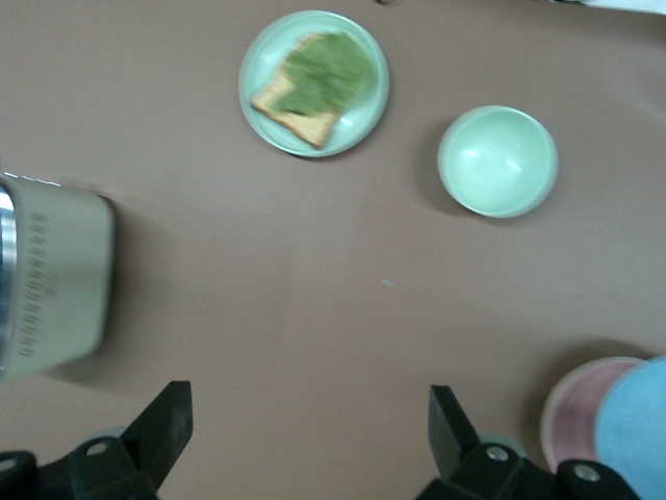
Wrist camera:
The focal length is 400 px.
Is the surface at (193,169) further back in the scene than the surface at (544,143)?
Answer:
yep
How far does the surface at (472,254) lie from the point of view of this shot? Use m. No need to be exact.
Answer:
0.55
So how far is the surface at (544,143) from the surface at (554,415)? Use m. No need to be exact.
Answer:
0.34
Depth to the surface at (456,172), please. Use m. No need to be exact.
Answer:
0.53
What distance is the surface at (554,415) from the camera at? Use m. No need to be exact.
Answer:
0.51
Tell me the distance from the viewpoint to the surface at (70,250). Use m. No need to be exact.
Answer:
0.52
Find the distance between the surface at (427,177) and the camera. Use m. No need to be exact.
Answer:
0.56
